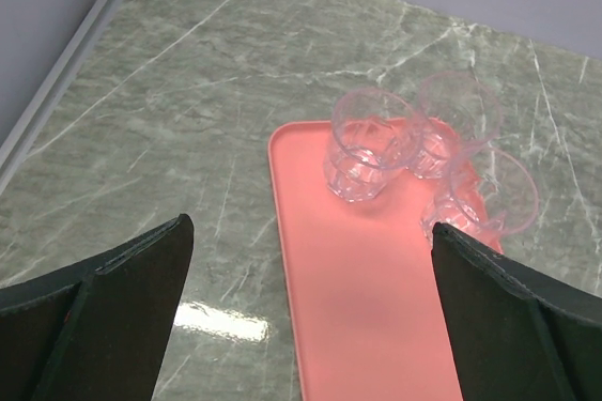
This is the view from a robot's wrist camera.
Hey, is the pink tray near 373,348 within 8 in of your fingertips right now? Nope
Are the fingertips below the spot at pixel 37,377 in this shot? Nope
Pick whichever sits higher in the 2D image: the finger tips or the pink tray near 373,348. The finger tips
